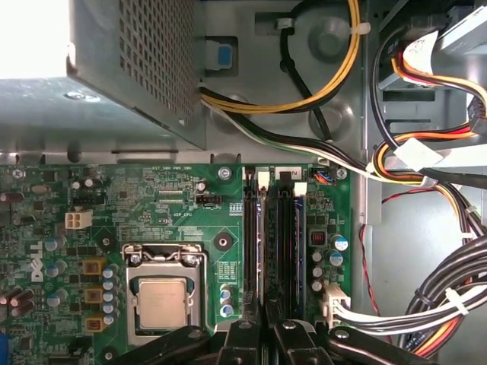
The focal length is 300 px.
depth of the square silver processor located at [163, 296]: 18.7 cm
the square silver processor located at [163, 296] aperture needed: 3.1 cm
